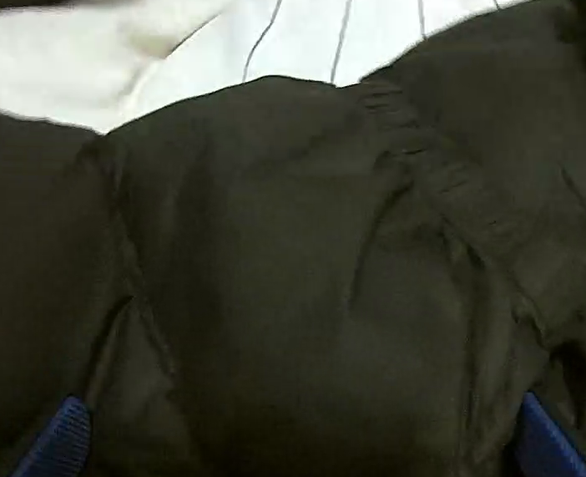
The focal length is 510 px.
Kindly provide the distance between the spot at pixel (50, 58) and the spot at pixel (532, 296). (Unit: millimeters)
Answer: 272 mm
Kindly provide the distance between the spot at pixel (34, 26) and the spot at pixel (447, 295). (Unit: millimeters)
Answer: 278 mm
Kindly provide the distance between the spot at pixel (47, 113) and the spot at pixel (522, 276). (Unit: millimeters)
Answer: 241 mm
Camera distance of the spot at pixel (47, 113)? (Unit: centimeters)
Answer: 24.9 cm
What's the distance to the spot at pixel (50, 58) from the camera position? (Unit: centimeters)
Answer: 26.1 cm
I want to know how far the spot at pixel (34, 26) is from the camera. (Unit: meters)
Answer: 0.260 m
